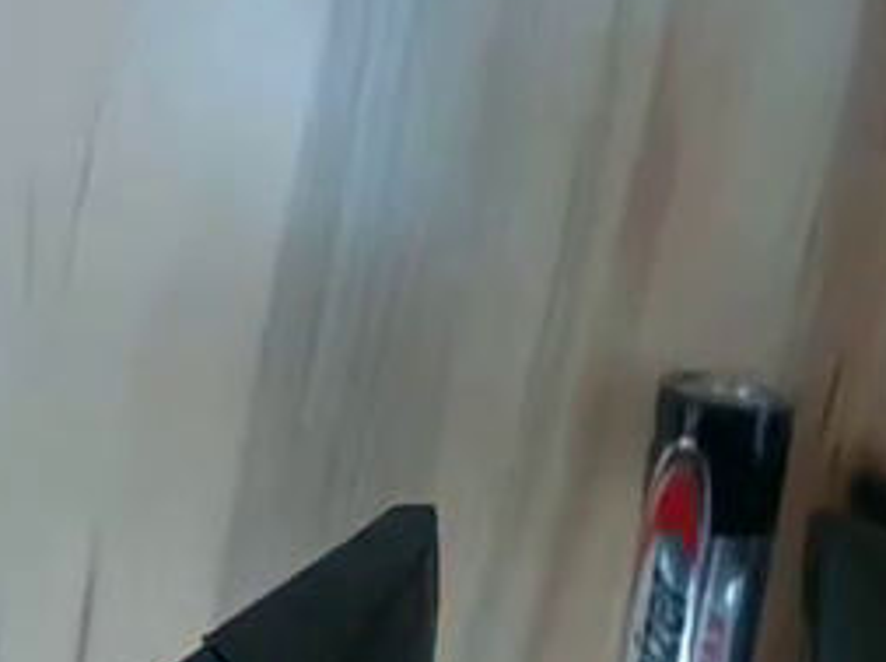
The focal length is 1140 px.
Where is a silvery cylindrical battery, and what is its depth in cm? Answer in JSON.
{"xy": [719, 415], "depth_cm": 11.4}
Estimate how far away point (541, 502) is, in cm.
12.2
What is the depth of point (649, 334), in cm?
11.9
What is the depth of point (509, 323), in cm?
11.9
